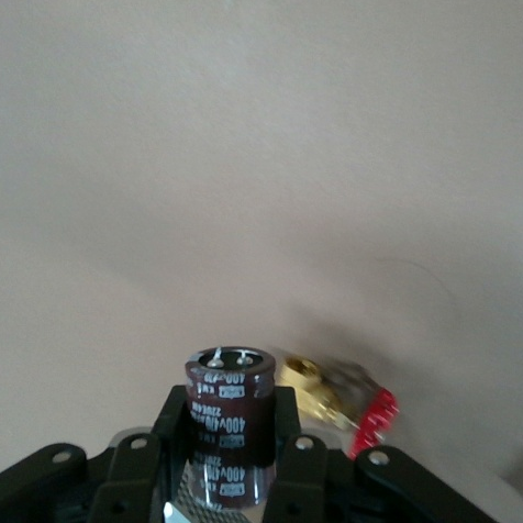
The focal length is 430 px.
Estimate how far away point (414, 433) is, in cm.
27.5
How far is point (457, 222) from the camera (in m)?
0.248
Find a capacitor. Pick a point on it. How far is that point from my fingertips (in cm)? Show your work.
Where the fingertips would meet: at (231, 424), depth ≈ 16.4 cm
Capacitor: at (229, 379), depth ≈ 12.8 cm
Forward = object depth − fingertip depth = 12.8 − 16.4 = -3.6 cm
Right of the fingertips ≈ 0.2 cm
Down from the fingertips ≈ -2.8 cm
Straight-line distance = √(forward² + right² + down²) = √((-3.6)² + 0.2² + (-2.8)²) = 4.6 cm
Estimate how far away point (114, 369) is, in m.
0.319
